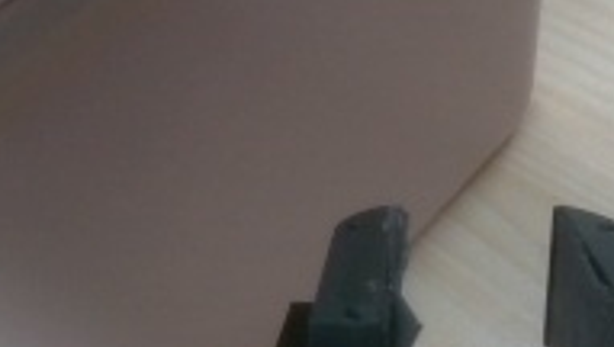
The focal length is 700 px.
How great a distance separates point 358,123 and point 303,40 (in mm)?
37

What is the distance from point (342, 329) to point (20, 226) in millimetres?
39

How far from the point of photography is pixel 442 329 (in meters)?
0.180

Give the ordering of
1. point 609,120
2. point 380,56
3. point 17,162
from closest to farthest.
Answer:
1. point 17,162
2. point 380,56
3. point 609,120

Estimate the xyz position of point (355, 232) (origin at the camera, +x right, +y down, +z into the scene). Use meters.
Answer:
(0.007, 0.008, 0.095)

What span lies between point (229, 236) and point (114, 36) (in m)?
0.046

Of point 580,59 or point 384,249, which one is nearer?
point 384,249

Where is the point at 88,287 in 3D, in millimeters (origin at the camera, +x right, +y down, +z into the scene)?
(-29, 15, 98)

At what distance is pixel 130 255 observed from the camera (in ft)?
0.324

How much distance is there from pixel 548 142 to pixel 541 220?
0.028 meters

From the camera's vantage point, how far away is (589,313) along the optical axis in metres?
0.079

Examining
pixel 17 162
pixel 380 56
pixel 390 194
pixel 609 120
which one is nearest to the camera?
pixel 17 162

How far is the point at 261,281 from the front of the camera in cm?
14.0

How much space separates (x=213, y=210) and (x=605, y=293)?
58 mm

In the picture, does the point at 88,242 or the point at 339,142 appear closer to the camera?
the point at 88,242

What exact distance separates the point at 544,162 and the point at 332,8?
0.401ft

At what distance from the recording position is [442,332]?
0.179m

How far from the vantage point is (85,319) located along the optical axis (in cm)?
10.2

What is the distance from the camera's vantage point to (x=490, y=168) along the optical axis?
204 mm

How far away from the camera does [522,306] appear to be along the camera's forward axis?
0.178 meters

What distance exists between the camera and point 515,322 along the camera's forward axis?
176 mm

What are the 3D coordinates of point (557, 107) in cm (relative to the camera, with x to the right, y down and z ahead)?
(7.9, -2.1, 21.2)

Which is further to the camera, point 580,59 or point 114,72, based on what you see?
point 580,59
